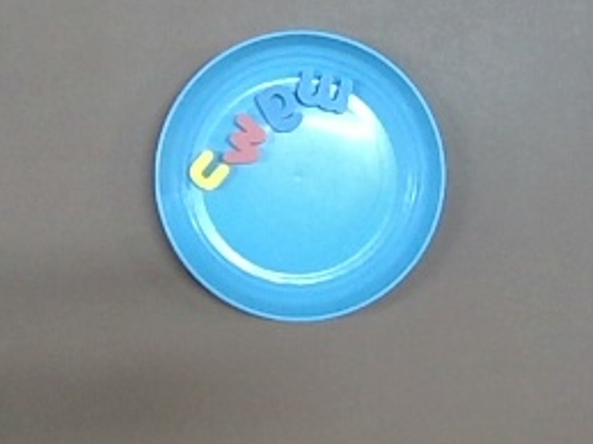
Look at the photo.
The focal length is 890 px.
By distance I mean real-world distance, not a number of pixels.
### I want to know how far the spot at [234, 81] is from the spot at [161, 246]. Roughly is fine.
13 cm

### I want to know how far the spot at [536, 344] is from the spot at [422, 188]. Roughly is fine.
14 cm

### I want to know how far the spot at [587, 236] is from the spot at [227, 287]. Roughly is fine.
26 cm

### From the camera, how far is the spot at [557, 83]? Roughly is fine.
63 cm from the camera.

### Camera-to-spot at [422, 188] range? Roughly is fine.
Somewhere near 62 cm.

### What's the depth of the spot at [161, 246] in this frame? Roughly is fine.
Estimated at 63 cm.

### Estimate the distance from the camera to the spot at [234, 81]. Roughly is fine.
That's 61 cm.

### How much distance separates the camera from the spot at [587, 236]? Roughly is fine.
It's roughly 64 cm from the lens.

